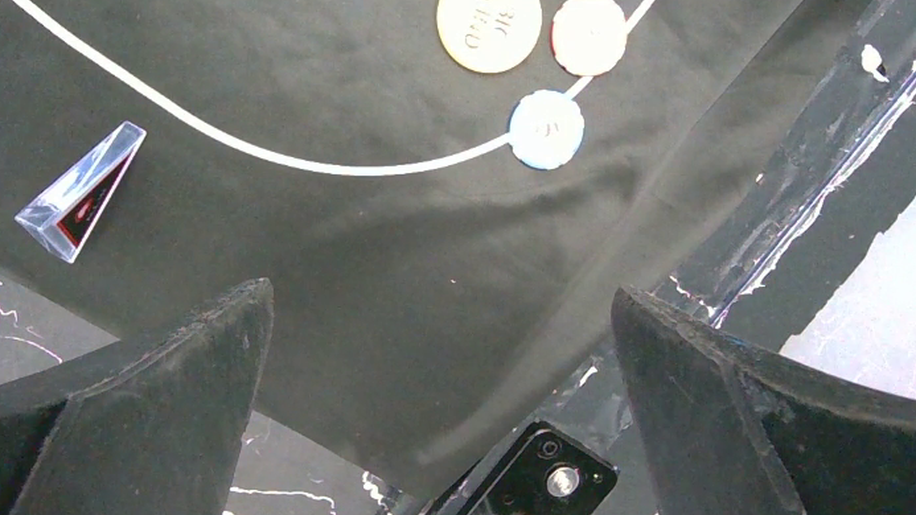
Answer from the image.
Query: Fingertips to the yellow disc near 488,16: how far? Use cm.
Result: About 17.1 centimetres.
